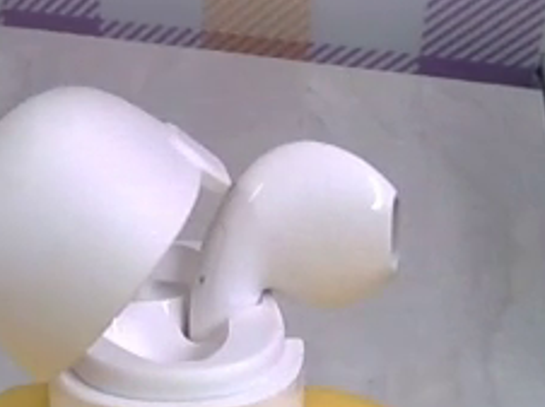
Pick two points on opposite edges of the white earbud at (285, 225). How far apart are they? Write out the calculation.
Physical size ~ 1.3 cm
Edges: (267, 153), (304, 302)
Size in the image = sqrt((304 - 267)**2 + (302 - 153)**2) = 154 px
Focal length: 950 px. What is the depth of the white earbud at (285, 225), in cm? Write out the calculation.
Depth = focal length * physical size / size in the image = 950 * 1.3 / 154 = 8.0 cm
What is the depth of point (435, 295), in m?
0.491
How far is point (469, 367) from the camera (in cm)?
45.0
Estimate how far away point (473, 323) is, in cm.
47.4
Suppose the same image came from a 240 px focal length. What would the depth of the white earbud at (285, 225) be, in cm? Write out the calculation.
Depth = focal length * physical size / size in the image = 240 * 1.3 / 154 = 2.0 cm
